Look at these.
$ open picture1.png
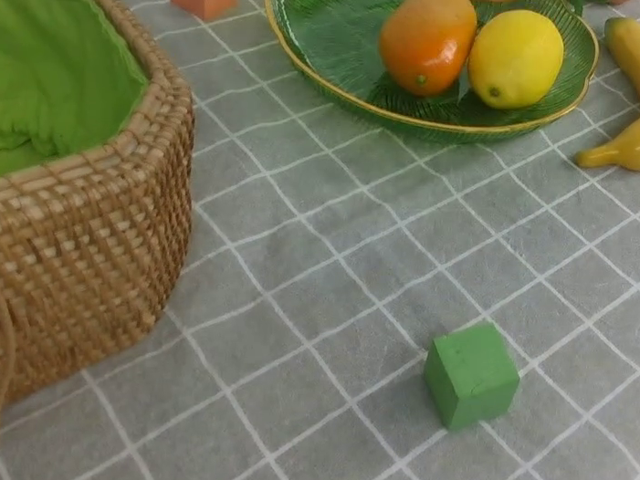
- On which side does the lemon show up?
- Right.
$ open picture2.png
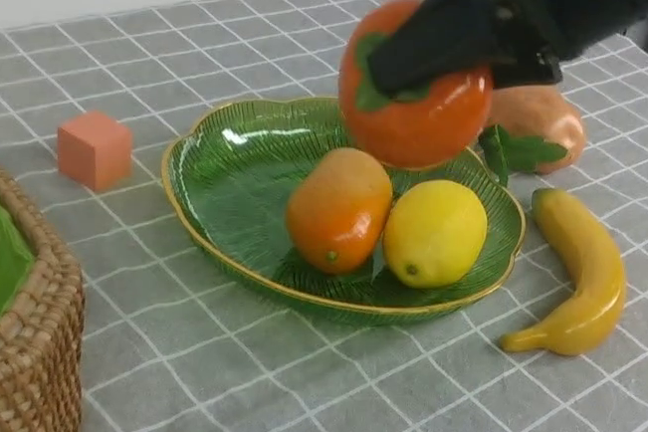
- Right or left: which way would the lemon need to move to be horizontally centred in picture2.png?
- Left.
